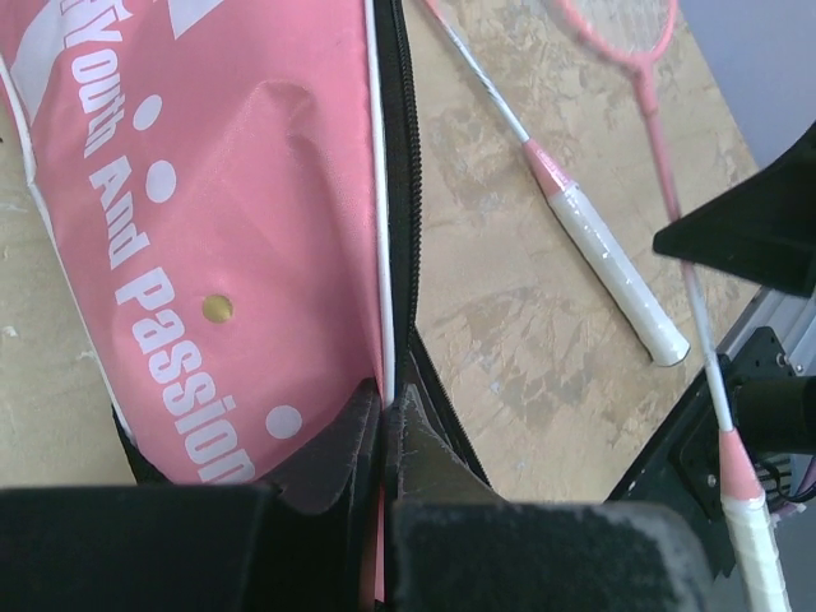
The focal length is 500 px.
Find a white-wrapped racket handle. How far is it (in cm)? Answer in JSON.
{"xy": [752, 538], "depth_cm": 31.3}
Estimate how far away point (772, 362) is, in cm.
47.3
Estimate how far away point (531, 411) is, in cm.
33.8
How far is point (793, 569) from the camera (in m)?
0.442
